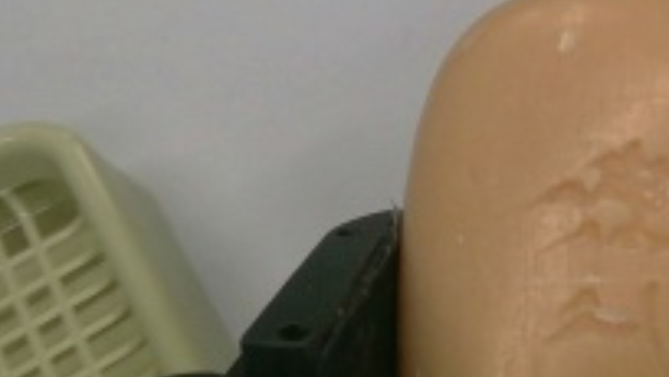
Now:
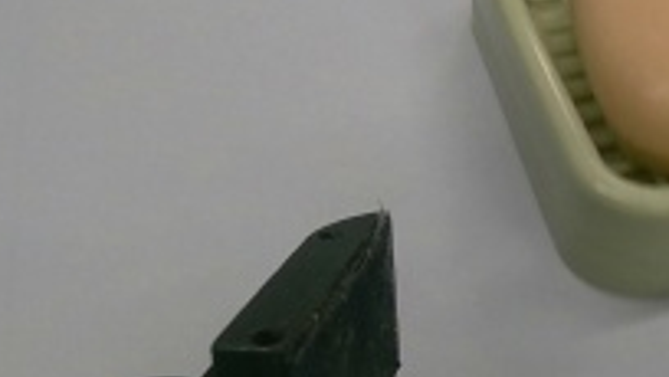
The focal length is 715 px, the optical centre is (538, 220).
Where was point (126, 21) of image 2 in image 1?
out of view
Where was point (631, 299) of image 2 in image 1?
out of view
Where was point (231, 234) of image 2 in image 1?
out of view
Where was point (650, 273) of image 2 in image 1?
out of view
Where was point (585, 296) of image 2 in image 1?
out of view
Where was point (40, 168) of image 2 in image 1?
out of view
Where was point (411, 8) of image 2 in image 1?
out of view
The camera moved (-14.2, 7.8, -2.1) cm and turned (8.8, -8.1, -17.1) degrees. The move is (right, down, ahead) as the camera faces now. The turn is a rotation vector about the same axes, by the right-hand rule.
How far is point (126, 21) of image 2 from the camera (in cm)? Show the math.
Match in image 1: out of view, so can't triangulate
Depth by eye ≈ 22.7 cm
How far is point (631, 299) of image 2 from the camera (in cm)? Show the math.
Match in image 1: out of view, so can't triangulate
Depth by eye ≈ 17.0 cm
